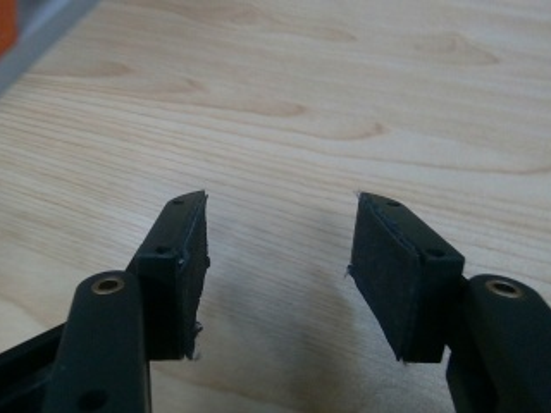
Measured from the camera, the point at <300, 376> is 10.4 cm away.
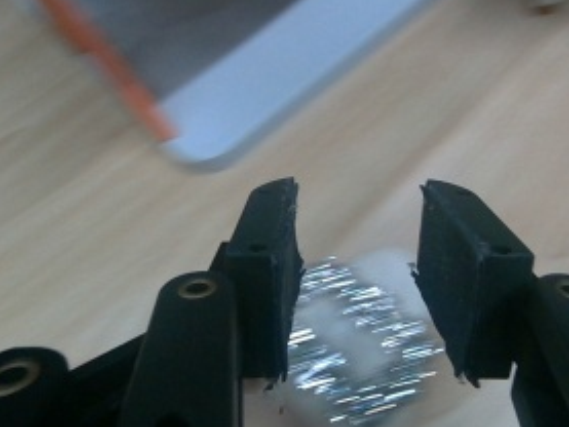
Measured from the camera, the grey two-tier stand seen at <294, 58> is 25.8 cm away.
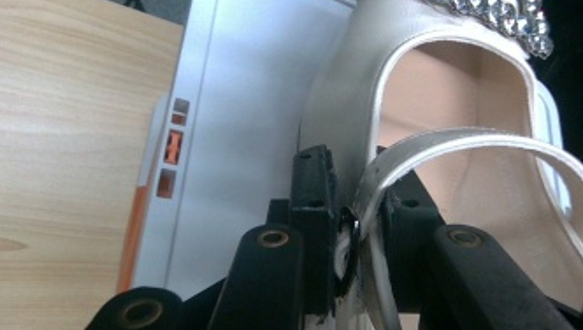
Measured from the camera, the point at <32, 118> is 27.1 cm away.
